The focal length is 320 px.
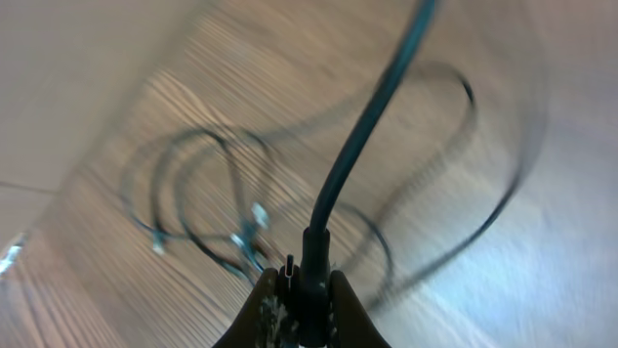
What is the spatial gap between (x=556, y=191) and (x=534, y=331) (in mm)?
129

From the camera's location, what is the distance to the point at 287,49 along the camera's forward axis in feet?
1.293

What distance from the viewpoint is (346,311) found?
0.067m

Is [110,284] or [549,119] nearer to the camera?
[549,119]

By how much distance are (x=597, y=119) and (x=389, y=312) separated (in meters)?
0.271

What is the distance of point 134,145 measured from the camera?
0.423 meters

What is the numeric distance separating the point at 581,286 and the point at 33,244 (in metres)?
0.641

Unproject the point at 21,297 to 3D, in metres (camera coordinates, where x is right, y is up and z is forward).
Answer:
(-0.386, -0.166, 0.424)

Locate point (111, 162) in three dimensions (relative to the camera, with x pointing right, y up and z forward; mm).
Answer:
(-267, 15, 427)

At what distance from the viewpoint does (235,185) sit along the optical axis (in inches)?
14.79

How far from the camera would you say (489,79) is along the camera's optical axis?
12.91 inches

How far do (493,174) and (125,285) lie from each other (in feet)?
1.432

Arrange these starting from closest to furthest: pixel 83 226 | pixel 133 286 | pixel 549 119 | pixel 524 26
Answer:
pixel 549 119 < pixel 524 26 < pixel 133 286 < pixel 83 226

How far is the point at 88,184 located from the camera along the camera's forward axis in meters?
0.430

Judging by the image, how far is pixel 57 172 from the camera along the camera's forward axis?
1.381ft

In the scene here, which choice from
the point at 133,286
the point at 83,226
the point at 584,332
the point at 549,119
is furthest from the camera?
the point at 83,226

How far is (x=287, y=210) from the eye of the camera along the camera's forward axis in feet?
1.163

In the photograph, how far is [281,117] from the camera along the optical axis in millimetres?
378

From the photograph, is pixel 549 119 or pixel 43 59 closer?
pixel 549 119

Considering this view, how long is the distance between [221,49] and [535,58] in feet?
1.196

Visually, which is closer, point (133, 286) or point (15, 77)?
point (15, 77)

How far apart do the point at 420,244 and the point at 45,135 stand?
451mm

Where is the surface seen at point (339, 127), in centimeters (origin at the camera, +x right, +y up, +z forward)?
(3.4, 5.2, 35.8)
